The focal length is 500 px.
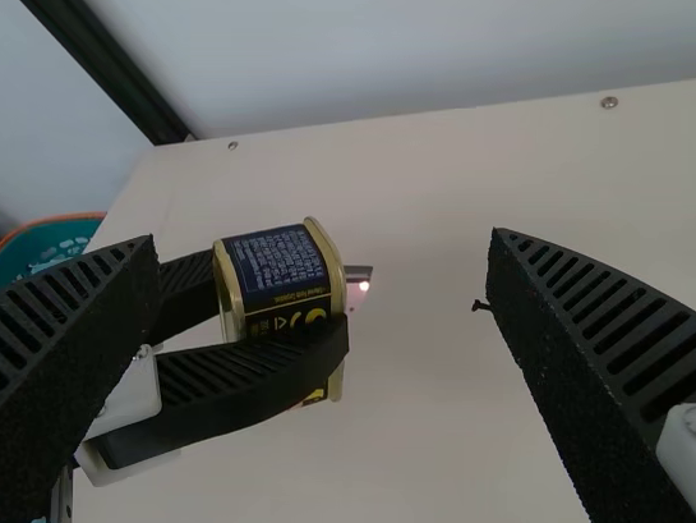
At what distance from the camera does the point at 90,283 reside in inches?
3.88

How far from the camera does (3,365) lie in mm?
76

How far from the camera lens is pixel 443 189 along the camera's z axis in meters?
0.47

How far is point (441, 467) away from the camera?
0.34 metres

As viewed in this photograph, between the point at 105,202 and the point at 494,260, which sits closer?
the point at 494,260

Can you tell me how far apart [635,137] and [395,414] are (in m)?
0.31

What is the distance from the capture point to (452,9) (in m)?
0.48

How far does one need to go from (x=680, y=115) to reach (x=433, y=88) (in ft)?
0.81

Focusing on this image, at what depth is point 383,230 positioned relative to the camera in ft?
1.55

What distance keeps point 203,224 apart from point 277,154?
121mm

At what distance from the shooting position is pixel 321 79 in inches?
23.47

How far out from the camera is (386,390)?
383 mm

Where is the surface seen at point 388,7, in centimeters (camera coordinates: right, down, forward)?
(4.1, -25.5, 49.6)

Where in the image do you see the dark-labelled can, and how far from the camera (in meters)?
(279, 279), 0.212 meters

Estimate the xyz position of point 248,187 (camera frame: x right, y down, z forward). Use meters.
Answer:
(-0.117, -0.087, 0.590)

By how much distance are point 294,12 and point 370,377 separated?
0.39 m

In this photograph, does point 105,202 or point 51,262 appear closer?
point 51,262

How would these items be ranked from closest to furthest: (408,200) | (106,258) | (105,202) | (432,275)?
(106,258), (432,275), (408,200), (105,202)
